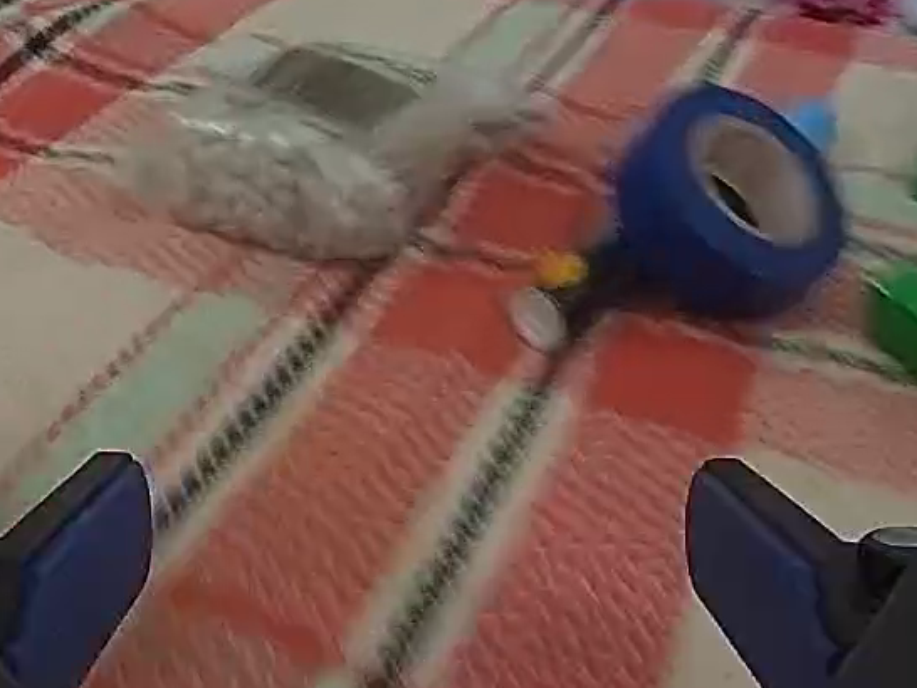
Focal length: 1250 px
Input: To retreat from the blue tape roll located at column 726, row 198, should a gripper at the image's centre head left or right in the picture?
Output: left
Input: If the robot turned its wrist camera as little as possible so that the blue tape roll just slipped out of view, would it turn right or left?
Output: left
